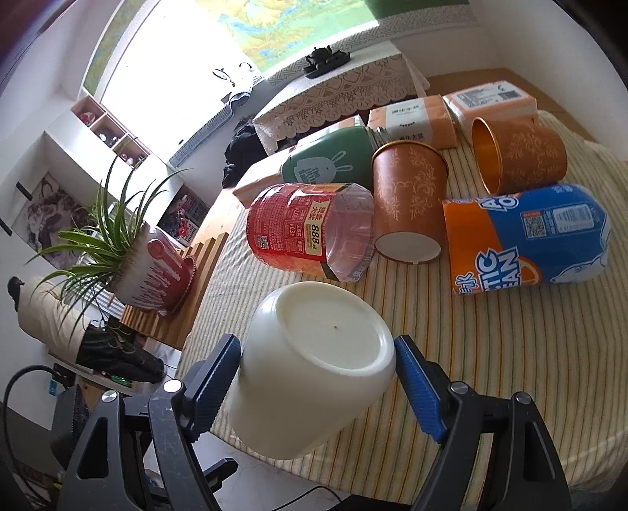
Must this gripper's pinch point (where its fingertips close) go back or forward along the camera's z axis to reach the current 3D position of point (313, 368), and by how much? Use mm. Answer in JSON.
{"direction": "back", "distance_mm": 48}

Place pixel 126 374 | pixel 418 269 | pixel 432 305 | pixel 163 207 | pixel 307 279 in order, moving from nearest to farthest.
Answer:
pixel 432 305
pixel 418 269
pixel 307 279
pixel 126 374
pixel 163 207

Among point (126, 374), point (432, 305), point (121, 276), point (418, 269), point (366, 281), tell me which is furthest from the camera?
point (126, 374)

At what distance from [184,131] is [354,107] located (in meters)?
2.316

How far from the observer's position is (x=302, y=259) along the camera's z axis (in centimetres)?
18.5

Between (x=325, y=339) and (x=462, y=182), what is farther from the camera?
(x=462, y=182)

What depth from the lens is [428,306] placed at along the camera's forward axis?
0.169 metres

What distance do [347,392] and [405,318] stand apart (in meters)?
0.111

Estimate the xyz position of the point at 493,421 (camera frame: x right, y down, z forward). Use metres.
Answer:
(0.060, 0.051, 0.053)

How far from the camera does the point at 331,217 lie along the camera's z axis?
0.529 ft

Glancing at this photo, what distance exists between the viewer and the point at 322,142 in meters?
0.235

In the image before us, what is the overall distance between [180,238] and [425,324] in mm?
2591

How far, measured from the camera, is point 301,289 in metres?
0.117

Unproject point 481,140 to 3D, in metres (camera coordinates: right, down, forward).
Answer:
(0.160, -0.127, 0.166)

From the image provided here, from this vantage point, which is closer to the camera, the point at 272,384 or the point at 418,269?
the point at 272,384

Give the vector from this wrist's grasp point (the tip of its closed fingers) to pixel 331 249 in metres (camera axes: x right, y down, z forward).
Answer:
(0.010, -0.053, 0.038)

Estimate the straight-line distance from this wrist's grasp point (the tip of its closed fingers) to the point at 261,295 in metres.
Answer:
0.159

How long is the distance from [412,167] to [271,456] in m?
0.222

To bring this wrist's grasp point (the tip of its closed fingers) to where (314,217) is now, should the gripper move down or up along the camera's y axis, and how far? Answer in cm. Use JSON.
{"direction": "up", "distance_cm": 7.5}

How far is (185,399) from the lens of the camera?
0.219ft

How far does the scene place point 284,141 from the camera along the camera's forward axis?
1.034m

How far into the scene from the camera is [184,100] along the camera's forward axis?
6.175 feet

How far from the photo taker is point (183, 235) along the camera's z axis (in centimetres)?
227.5

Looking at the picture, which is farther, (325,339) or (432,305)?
(432,305)

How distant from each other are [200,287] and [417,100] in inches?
18.51

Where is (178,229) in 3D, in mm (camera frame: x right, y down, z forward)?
(-1437, -454, 2226)

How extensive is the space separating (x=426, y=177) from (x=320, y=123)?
3.017ft
